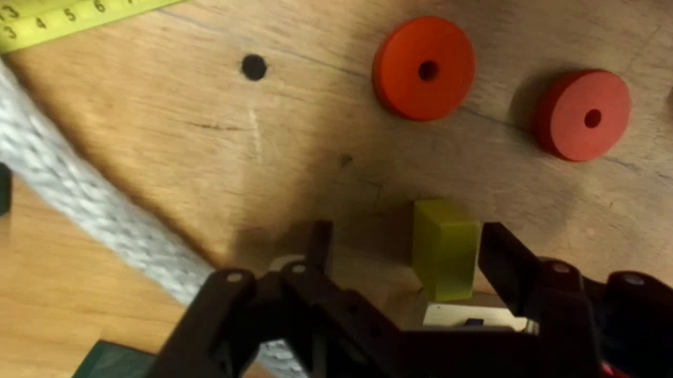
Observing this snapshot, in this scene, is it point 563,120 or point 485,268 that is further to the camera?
point 485,268

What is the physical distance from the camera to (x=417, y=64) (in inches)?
5.21

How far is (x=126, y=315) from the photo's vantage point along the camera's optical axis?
15.8 centimetres

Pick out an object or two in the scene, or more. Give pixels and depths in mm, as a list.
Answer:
- small yellow block (452, 252): 134 mm

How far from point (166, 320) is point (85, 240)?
0.045 meters

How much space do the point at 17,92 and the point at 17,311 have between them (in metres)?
0.089

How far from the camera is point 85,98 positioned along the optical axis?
0.433 ft

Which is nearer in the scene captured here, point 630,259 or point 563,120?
point 563,120

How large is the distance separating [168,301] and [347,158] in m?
0.094

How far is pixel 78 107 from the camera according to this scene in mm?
133

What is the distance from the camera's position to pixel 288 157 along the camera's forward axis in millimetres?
146

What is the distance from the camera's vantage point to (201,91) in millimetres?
136

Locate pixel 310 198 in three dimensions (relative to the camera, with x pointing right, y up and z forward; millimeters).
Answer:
(-11, -3, 152)

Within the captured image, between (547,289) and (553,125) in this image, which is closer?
(547,289)

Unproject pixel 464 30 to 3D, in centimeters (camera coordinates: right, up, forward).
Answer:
(4.6, 5.9, 14.0)

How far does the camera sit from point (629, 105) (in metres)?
0.147

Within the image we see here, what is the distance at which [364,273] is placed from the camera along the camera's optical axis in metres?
0.164

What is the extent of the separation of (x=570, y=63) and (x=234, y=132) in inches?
5.14
